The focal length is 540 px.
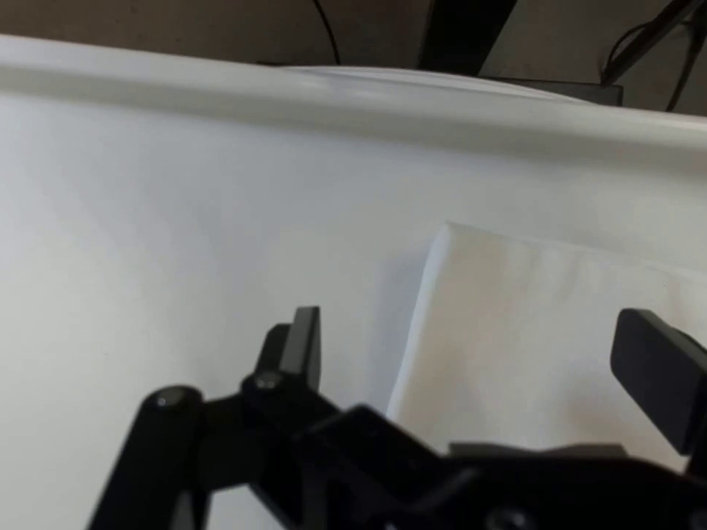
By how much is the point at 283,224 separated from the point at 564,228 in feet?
0.393

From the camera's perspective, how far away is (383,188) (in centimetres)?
23.1

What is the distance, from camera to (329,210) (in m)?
0.233

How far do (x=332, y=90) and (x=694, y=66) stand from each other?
1.008 metres

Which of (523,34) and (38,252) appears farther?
(523,34)

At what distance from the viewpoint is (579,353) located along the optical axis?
0.745 feet

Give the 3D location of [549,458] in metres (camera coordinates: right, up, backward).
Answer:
(0.035, -0.035, -0.096)

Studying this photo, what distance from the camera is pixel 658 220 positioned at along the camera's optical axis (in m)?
0.226

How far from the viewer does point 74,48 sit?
0.228m

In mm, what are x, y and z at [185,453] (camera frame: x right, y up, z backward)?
(-29, -33, -95)

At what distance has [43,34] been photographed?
104.1 centimetres

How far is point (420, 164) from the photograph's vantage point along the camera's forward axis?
23.0 cm

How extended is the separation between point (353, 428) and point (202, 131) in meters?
0.178

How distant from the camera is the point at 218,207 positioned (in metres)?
0.235

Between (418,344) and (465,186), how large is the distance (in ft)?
0.230

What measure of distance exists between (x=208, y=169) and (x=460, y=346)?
133 mm

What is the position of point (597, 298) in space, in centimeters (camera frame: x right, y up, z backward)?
(10.3, -1.4, -22.7)

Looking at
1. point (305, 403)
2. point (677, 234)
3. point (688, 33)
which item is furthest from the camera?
point (688, 33)

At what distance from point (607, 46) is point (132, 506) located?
107.3cm

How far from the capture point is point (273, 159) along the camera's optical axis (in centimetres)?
23.4

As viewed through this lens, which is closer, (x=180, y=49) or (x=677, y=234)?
(x=677, y=234)

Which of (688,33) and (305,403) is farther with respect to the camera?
(688,33)

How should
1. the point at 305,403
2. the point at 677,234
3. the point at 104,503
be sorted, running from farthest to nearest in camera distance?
the point at 677,234
the point at 305,403
the point at 104,503
